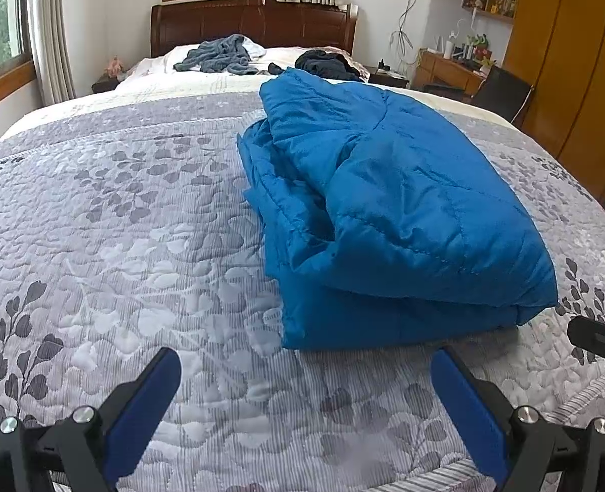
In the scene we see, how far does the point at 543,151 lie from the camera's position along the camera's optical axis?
661mm

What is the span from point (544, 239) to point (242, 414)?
0.468 meters

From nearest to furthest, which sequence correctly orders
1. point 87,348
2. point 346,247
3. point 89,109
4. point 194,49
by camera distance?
point 346,247, point 87,348, point 89,109, point 194,49

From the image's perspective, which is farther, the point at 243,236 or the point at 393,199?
the point at 243,236

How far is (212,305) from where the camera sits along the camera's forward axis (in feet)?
0.797

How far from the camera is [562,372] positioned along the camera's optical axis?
0.219 meters

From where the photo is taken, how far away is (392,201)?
0.556ft

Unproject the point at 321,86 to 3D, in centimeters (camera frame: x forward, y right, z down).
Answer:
(27.3, 1.7, -15.5)

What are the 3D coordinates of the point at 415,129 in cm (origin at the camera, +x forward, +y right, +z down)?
(27.2, 10.8, -11.4)

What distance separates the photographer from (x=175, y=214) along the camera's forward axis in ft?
1.030

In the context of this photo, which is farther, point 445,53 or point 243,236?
point 445,53

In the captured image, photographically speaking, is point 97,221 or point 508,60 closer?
point 97,221

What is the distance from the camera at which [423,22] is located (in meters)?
2.263

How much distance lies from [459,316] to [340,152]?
14.9 centimetres

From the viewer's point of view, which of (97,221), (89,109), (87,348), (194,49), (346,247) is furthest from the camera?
(194,49)

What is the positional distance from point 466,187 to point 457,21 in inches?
128.29

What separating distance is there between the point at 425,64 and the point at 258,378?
3.069 meters

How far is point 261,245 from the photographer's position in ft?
0.966

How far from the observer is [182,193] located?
340 millimetres

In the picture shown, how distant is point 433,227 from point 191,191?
0.904 ft

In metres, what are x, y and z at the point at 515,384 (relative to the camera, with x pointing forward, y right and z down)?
(0.213, 0.196, 0.123)

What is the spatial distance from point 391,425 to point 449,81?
2709 millimetres

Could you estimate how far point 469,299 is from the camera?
0.613ft
